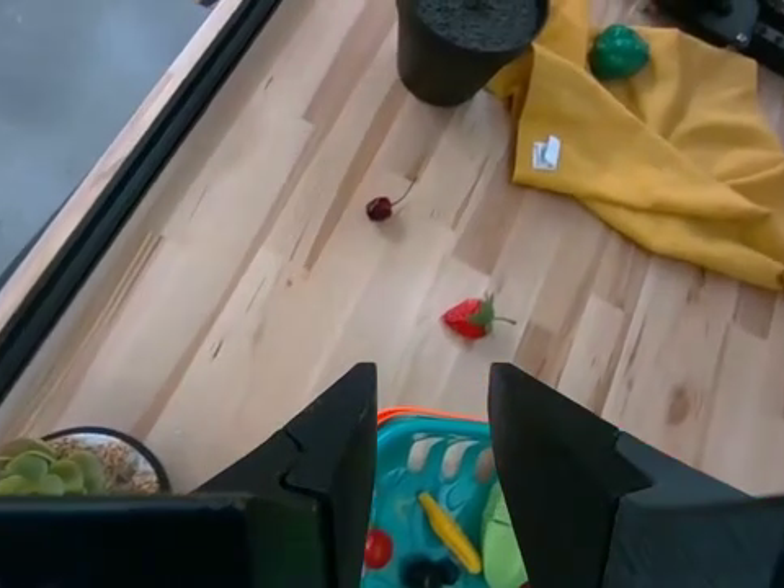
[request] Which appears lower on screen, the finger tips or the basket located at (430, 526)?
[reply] the basket located at (430, 526)
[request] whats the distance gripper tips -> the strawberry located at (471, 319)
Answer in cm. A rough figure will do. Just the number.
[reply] 30
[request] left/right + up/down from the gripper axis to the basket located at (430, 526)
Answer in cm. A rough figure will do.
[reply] 2 right / 23 down
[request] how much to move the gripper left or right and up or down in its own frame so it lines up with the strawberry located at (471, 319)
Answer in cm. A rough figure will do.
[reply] 5 right / 10 down
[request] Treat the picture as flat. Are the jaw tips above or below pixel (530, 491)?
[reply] above
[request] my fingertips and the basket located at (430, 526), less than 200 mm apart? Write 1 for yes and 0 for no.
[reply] 0
